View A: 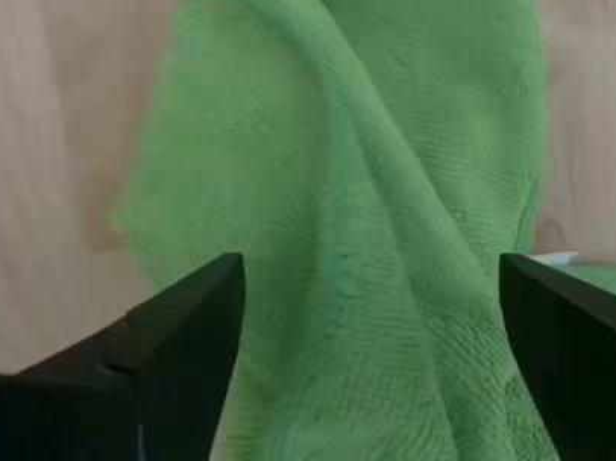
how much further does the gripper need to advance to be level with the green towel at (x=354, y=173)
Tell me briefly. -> Roughly 1.7 inches.
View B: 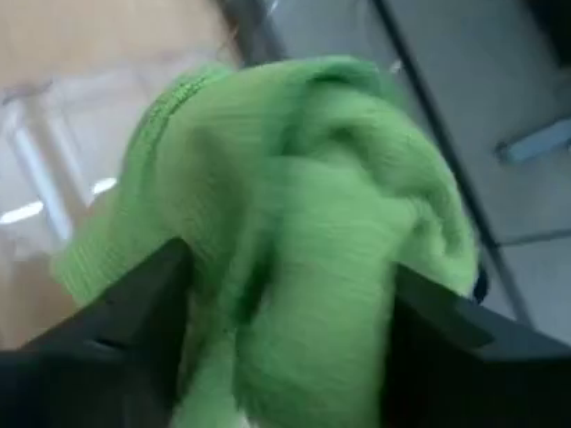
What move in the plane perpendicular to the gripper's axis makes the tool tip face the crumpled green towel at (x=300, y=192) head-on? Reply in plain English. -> 0.1 inches right and 1.0 inches up to line up with the crumpled green towel at (x=300, y=192).
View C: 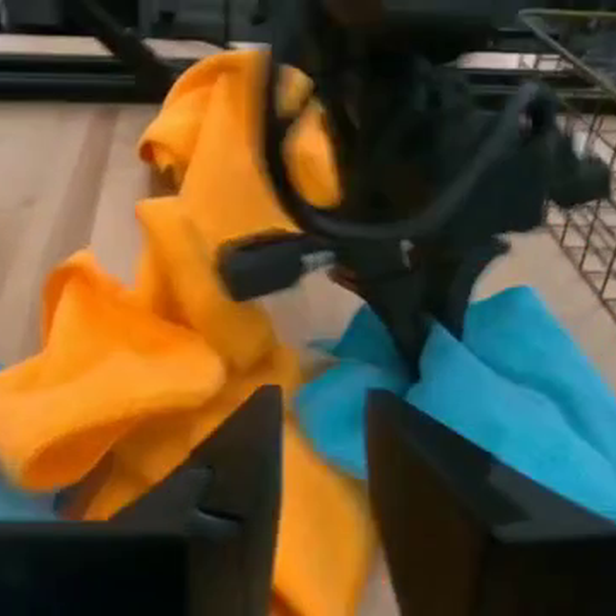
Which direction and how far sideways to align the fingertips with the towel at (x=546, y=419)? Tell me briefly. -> 4.3 inches right to line up with the towel at (x=546, y=419).
